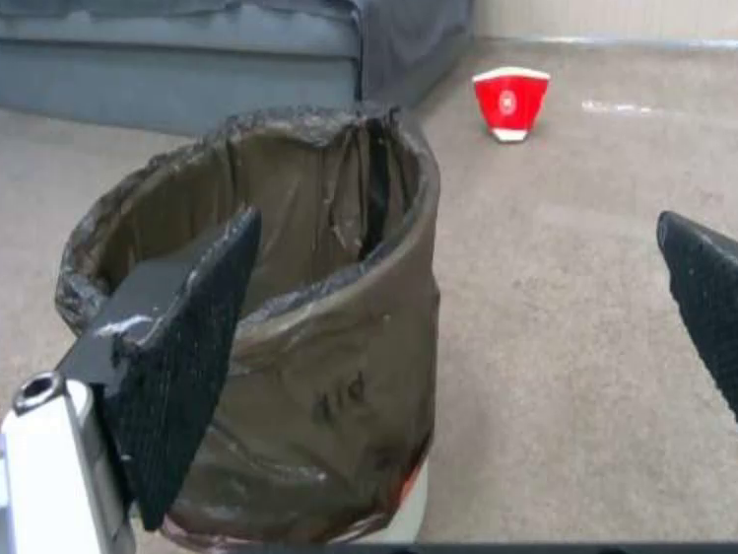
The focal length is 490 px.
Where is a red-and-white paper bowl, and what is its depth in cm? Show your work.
Pixel: (511, 91)
Edges: (479, 103), (541, 103)
Apparent size = 541 - 479 = 62 px
True size ≈ 12.5 cm
Depth = focal length · true size / apparent size = 490 · 12.5 / 62 = 98.8 cm
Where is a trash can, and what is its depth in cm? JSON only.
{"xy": [317, 441], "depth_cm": 29.3}
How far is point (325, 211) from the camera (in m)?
0.467
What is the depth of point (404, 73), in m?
1.051
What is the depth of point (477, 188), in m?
0.880
